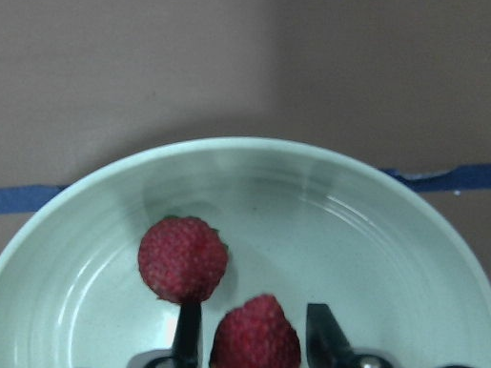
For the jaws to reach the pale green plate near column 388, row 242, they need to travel 5 cm right, 3 cm up and 1 cm forward.
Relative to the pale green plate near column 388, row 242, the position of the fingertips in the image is lower.
